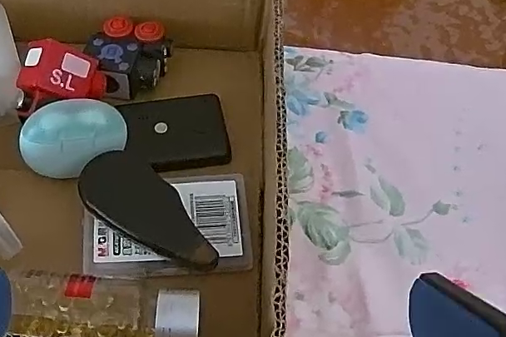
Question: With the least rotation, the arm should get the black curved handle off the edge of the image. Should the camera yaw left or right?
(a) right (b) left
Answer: a

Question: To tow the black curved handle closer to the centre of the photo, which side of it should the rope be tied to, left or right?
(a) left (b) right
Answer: b

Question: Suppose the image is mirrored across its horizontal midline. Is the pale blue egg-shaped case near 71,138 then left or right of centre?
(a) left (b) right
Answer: a

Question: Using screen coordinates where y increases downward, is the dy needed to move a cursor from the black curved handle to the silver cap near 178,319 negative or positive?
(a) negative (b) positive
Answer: b

